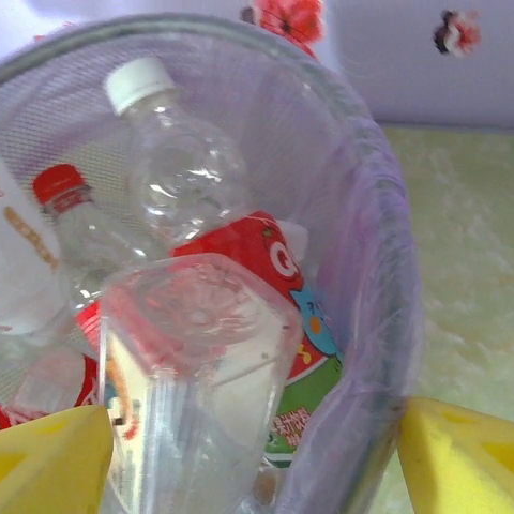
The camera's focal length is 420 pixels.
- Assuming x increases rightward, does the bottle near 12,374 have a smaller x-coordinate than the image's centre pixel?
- Yes
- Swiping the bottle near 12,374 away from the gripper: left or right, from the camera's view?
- Left
